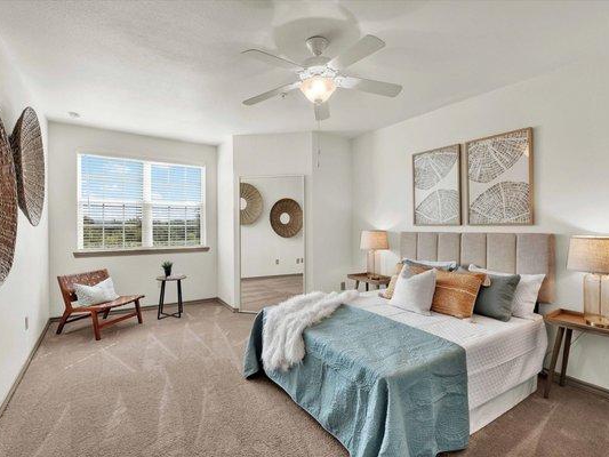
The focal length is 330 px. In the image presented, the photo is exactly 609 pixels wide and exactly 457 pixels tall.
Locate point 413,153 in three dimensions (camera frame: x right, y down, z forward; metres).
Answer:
(1.35, -0.93, 4.10)

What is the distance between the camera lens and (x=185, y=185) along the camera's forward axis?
5.29 m

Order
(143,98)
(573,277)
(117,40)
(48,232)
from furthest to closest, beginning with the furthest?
(48,232) > (143,98) > (573,277) > (117,40)

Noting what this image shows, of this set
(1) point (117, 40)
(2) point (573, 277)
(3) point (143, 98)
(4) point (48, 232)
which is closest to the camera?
(1) point (117, 40)

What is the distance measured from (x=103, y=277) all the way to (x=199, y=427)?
2966 millimetres

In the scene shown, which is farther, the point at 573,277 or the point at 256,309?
the point at 256,309

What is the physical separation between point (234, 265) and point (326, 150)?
86.5 inches

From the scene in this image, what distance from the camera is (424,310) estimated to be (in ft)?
9.23

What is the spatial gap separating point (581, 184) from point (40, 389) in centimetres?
470

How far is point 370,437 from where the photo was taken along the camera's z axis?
1.67 m

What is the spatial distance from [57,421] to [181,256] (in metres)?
3.12

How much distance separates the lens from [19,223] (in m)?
2.73

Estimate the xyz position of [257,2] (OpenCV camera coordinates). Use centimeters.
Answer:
(-28, -135, 196)

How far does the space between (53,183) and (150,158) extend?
1.27m

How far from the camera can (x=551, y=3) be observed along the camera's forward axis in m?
2.01

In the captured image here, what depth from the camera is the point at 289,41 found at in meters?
2.37

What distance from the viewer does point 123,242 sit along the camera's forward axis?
4.79 m

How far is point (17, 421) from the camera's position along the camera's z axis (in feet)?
7.16

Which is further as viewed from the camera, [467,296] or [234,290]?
[234,290]

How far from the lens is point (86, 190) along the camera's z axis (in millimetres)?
4529

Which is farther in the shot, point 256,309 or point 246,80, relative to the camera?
point 256,309

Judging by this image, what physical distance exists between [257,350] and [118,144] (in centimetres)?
370

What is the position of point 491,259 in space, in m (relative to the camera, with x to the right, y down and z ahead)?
(1.81, 0.30, 3.20)
